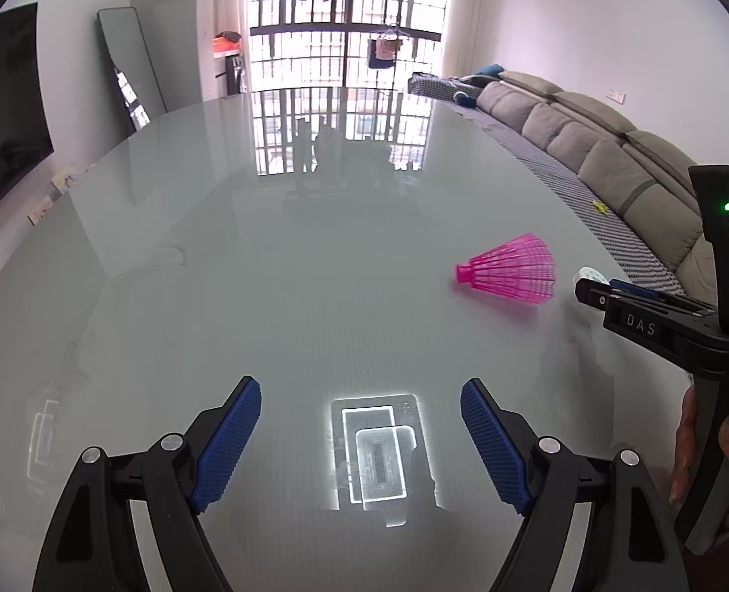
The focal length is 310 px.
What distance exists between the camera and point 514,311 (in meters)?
0.22

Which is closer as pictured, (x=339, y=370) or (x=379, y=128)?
(x=339, y=370)

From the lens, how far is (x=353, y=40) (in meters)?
2.71

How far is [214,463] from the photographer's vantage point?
0.223 ft

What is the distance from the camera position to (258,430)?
0.14 m

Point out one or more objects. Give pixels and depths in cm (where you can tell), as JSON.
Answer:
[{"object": "cap", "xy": [588, 274]}, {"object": "cone", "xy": [513, 270], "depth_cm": 21.0}]

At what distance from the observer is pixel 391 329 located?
0.650 feet

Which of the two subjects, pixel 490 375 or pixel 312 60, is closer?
pixel 490 375

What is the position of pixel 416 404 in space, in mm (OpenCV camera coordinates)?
(29, 60, 163)

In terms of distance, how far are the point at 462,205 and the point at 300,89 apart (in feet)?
2.51

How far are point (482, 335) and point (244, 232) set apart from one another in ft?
0.70

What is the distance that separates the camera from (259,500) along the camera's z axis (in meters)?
0.12

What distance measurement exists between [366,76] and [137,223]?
3.79m

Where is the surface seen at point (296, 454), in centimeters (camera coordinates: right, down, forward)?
(-3.4, 8.0, 13.9)

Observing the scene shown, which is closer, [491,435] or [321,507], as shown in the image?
[491,435]

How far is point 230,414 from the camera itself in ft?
0.28

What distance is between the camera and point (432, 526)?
11.6 centimetres

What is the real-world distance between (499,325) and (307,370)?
0.443 feet
